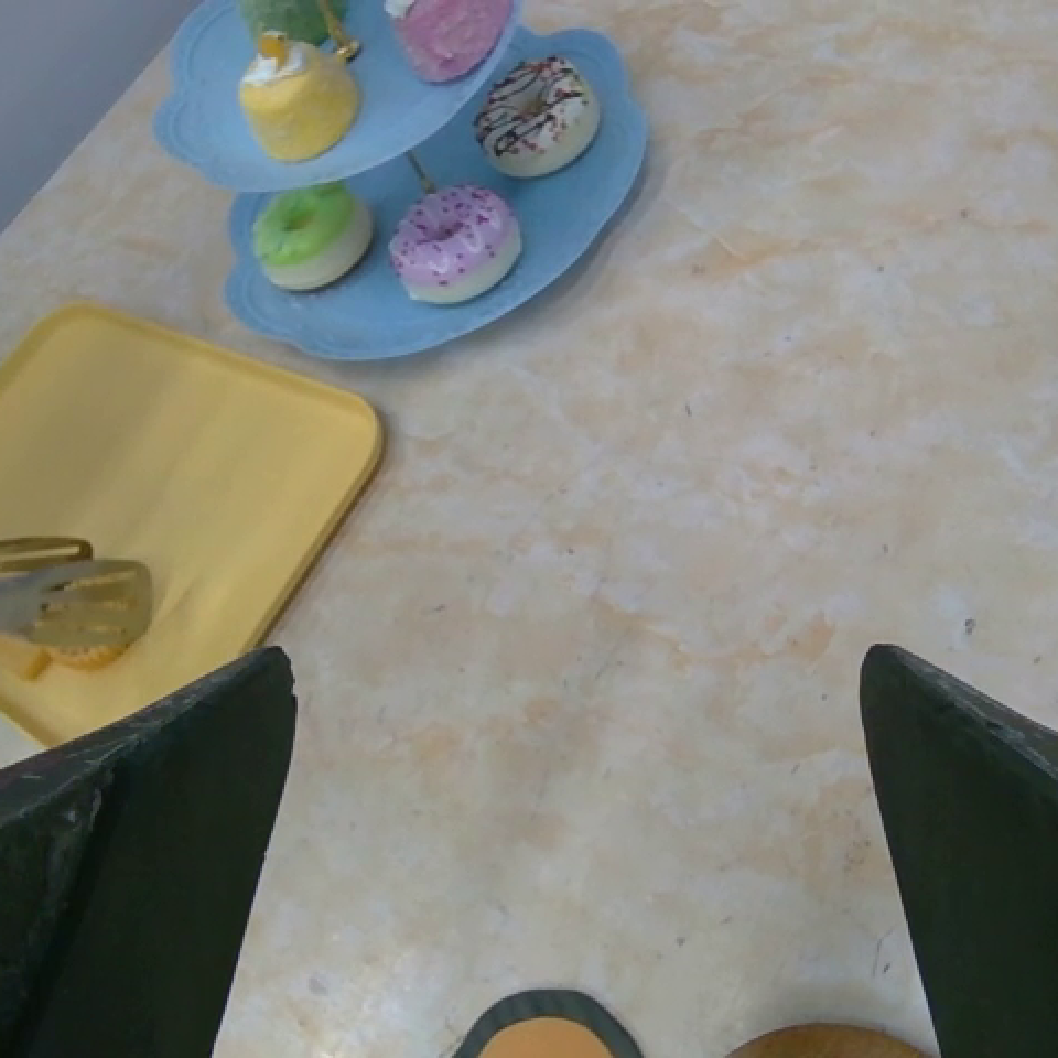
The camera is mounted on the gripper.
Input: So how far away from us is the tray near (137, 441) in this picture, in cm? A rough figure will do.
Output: ~54 centimetres
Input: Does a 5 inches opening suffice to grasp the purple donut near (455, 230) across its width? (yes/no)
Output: Yes
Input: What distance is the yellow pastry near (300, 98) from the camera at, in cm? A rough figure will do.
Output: ~43 centimetres
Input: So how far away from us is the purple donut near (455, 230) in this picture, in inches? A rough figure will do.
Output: ~19 inches
